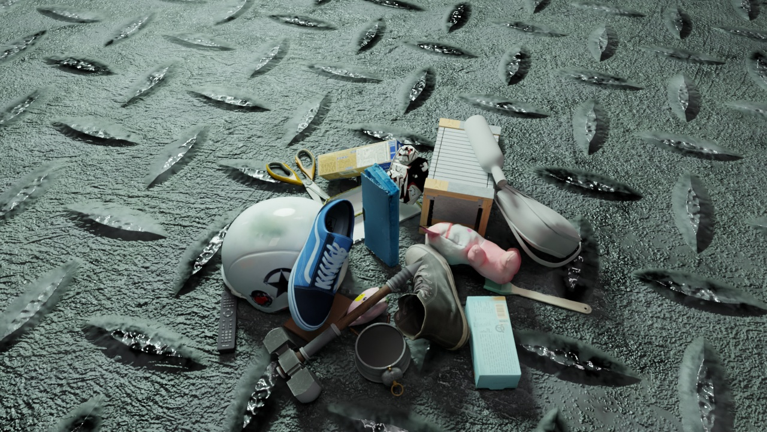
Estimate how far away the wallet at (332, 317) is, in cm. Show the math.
Edges: (290, 331), (351, 299)
Real size ≈ 13.5 cm
Size in the image = sqrt((351 - 290)^2 + (331 - 299)^2) = 69 px
Focal length ≈ 550 px
Depth = focal length * real size / size in the image = 550 * 13.5 / 69 = 107.6 cm
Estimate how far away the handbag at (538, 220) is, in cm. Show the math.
Edges: (494, 198), (579, 252)
Real size ≈ 22.0 cm
Size in the image = sqrt((579 - 494)^2 + (252 - 198)^2) = 101 px
Depth = focal length * real size / size in the image = 550 * 22.0 / 101 = 119.8 cm
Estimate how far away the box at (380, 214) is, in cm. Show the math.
Edges: (378, 164), (384, 263)
Real size ≈ 19.9 cm
Size in the image = sqrt((384 - 378)^2 + (263 - 164)^2) = 99 px
Depth = focal length * real size / size in the image = 550 * 19.9 / 99 = 110.6 cm
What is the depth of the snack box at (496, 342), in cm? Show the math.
Edges: (486, 296), (499, 389)
Real size ≈ 17.5 cm
Size in the image = sqrt((499 - 486)^2 + (389 - 296)^2) = 94 px
Depth = focal length * real size / size in the image = 550 * 17.5 / 94 = 102.4 cm
